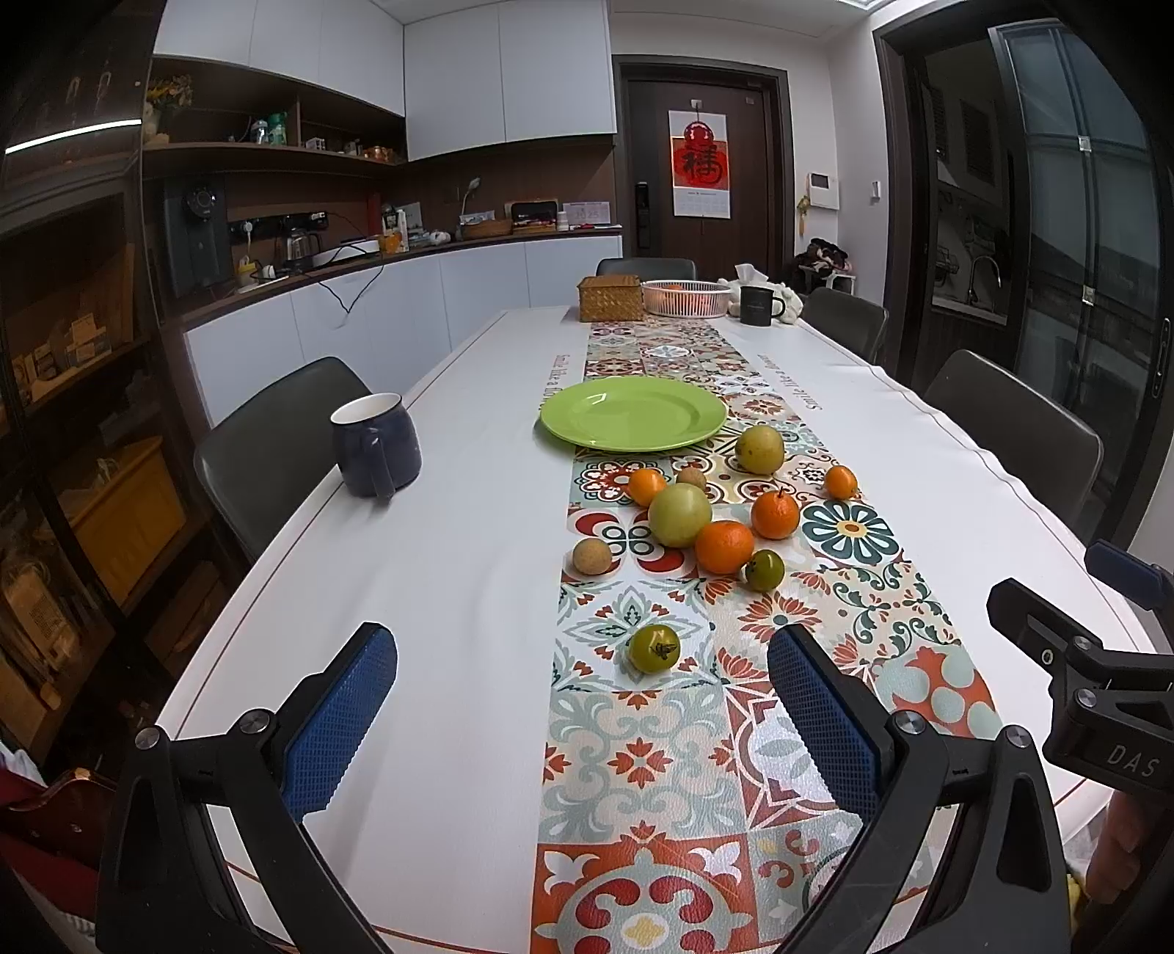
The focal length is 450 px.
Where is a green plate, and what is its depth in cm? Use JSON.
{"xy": [633, 415], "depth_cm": 54.3}
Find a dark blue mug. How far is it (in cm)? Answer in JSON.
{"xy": [376, 448], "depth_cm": 37.8}
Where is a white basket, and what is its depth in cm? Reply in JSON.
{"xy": [674, 299], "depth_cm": 106.0}
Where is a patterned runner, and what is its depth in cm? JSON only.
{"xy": [690, 826], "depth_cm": 16.7}
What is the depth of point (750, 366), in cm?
71.7
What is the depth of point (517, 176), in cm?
189.6
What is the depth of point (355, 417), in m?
0.422
